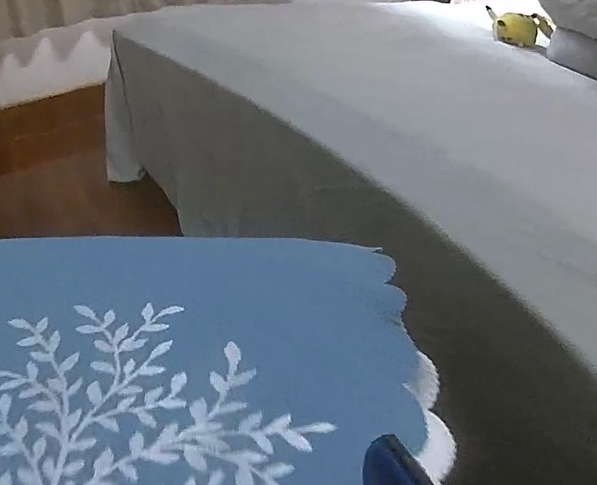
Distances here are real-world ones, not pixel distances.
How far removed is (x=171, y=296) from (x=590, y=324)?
33.6cm

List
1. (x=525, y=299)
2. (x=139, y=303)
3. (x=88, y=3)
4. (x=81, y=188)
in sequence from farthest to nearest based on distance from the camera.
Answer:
(x=88, y=3) → (x=81, y=188) → (x=525, y=299) → (x=139, y=303)

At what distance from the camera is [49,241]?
0.297 metres

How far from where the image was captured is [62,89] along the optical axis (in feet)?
6.024

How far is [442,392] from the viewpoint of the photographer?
1.660 ft

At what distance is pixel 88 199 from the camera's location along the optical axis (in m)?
1.442

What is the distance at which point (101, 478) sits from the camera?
0.553ft

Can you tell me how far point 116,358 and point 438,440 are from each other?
6.25 inches

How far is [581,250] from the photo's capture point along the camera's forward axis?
0.420 m

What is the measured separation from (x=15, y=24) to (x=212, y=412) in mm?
1900

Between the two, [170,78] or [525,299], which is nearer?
[525,299]

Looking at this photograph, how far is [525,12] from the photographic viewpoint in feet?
4.698

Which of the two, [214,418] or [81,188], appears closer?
[214,418]

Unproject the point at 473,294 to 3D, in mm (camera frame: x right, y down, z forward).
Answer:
(167, 44, 450)

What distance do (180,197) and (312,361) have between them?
1030 mm

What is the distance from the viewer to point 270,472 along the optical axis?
18.1 centimetres

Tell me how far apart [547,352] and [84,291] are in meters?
0.358

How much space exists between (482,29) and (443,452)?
65.68 inches

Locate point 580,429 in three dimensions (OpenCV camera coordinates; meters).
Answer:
(0.244, 0.139, 0.346)

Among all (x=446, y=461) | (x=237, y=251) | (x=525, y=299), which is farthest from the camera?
(x=525, y=299)

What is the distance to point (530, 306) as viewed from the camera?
39.3cm

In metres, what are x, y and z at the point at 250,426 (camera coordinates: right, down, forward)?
(-0.018, 0.077, 0.199)

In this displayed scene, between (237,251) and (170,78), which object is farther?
(170,78)
